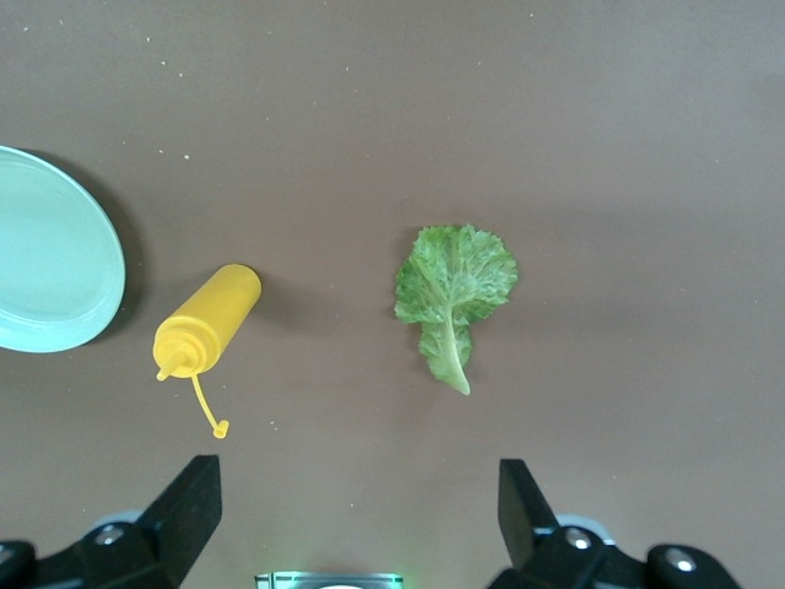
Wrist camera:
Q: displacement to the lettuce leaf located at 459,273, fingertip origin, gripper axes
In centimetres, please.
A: 7.5 right / 4.8 up / 30.1 forward
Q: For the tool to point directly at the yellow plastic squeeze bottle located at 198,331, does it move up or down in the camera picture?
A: up
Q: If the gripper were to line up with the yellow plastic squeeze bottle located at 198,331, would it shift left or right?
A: left
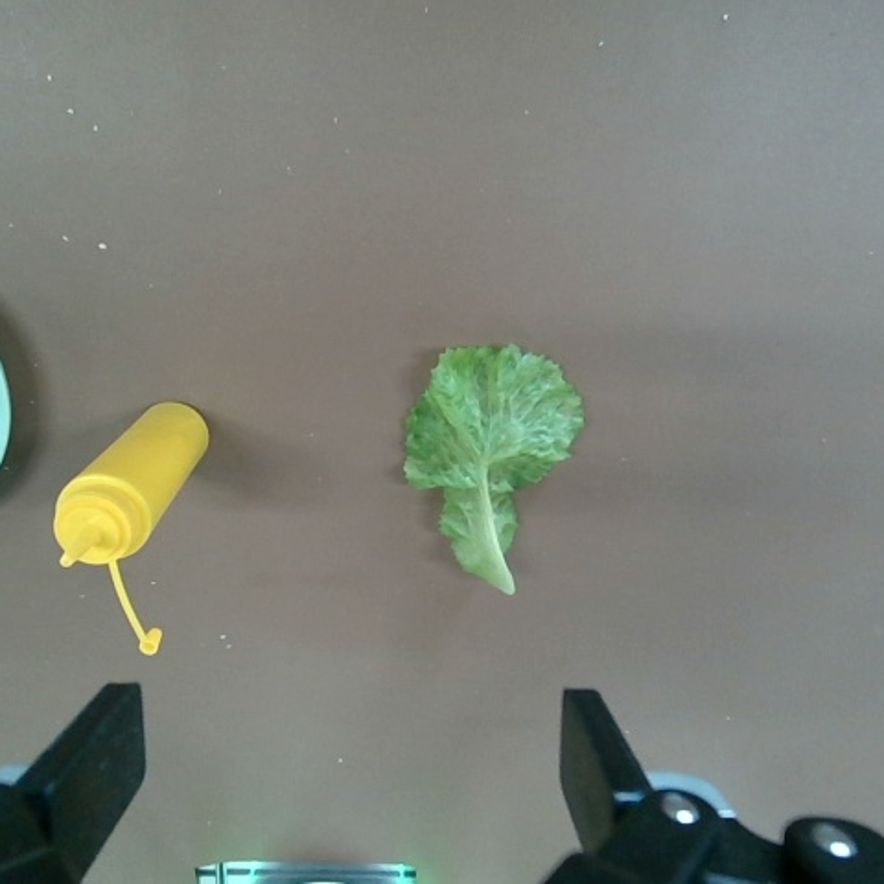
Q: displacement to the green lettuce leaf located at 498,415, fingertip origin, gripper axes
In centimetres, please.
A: 7.5 right / 4.3 up / 31.4 forward
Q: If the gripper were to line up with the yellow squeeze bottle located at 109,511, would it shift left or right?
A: left
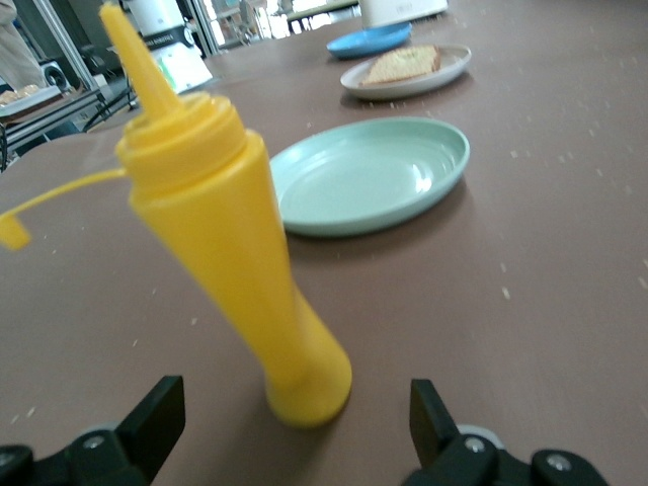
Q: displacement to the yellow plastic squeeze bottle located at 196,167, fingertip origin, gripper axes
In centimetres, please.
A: 2.6 left / 8.7 up / 4.4 back
